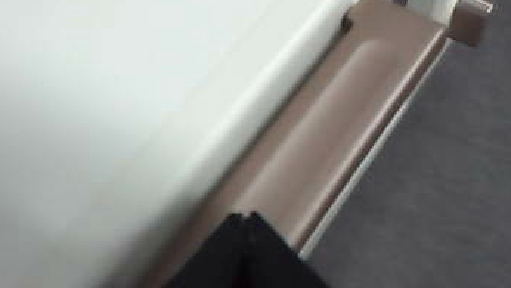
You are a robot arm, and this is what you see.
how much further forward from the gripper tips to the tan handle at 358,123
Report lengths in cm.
6.0 cm

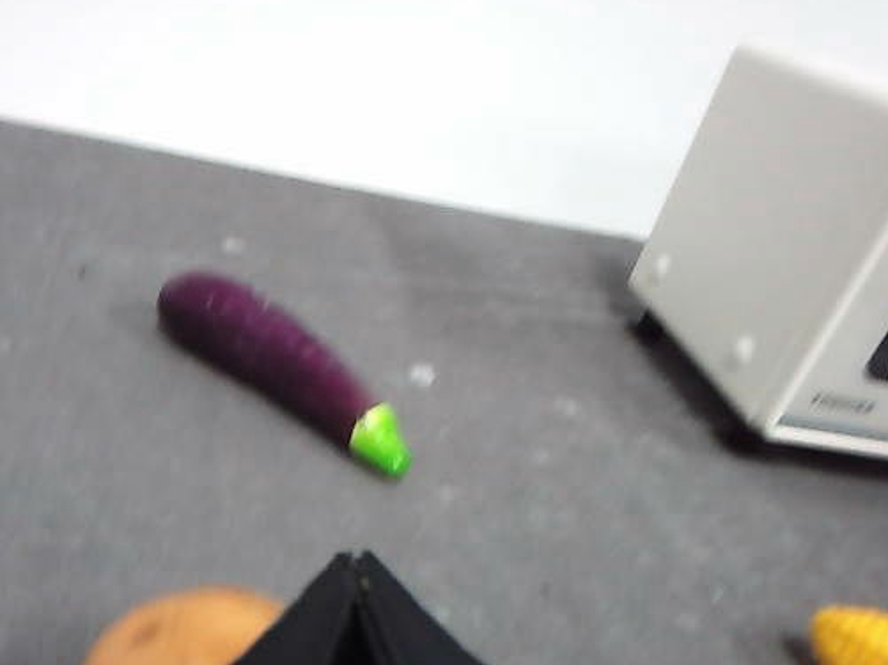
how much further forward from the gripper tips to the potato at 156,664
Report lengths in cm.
6.7 cm

